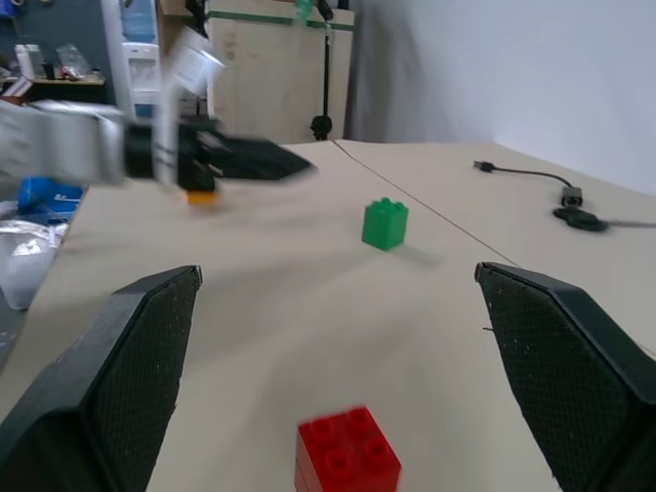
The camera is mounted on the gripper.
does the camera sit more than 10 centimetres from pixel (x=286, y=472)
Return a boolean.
True

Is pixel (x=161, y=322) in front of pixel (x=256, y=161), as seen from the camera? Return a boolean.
True

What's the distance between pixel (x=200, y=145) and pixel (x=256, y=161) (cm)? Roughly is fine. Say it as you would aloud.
Four centimetres

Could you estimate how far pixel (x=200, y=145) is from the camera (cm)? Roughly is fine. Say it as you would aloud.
Thirty-one centimetres

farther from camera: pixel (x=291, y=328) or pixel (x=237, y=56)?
Pixel (x=237, y=56)

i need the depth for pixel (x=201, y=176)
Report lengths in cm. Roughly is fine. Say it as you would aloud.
Thirty-two centimetres

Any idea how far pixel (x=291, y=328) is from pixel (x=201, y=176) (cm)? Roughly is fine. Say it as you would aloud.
Fourteen centimetres

